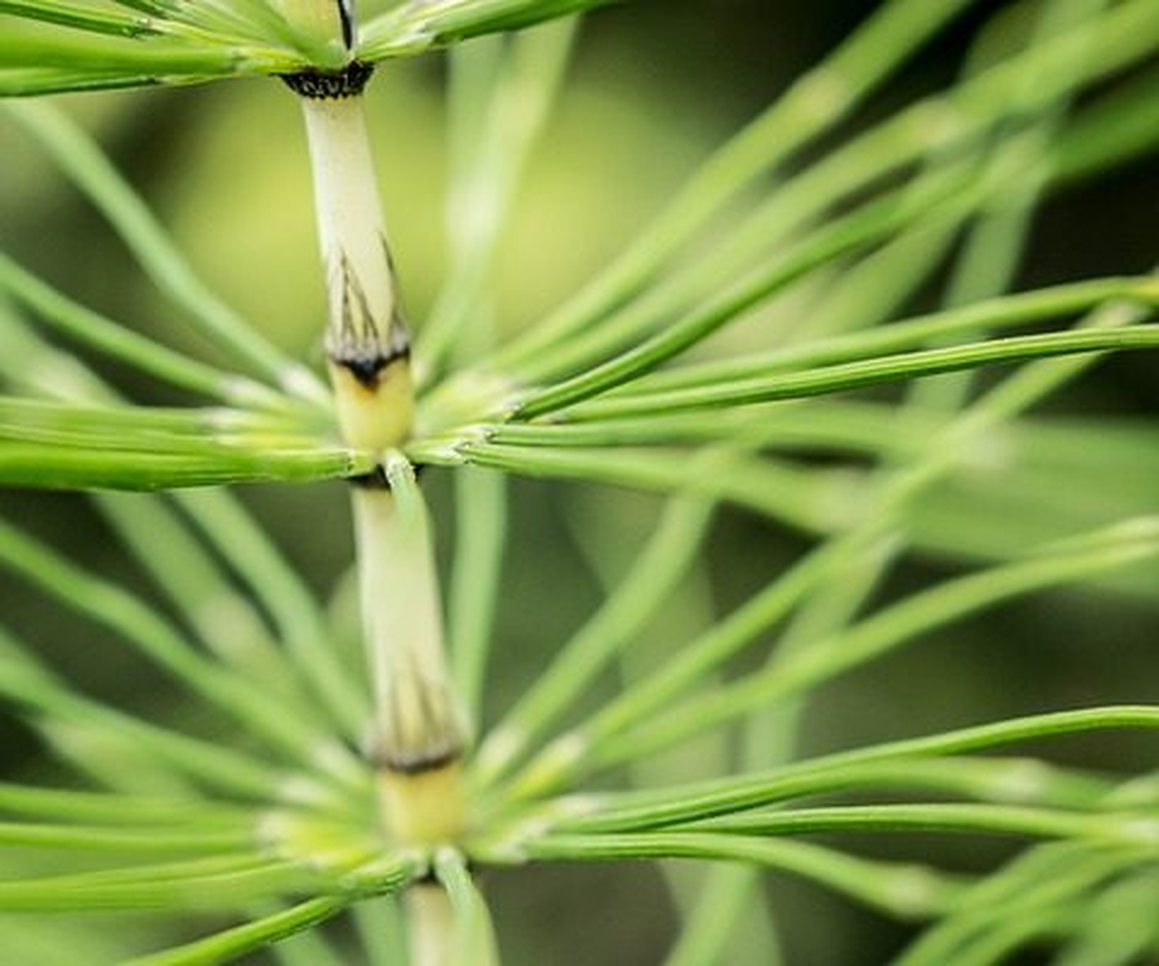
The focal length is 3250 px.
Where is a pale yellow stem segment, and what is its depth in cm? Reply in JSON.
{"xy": [406, 662], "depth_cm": 34.1}
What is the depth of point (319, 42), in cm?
30.4
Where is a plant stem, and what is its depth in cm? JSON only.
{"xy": [380, 428], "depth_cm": 32.5}
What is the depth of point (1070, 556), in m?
0.365
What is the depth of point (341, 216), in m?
0.316
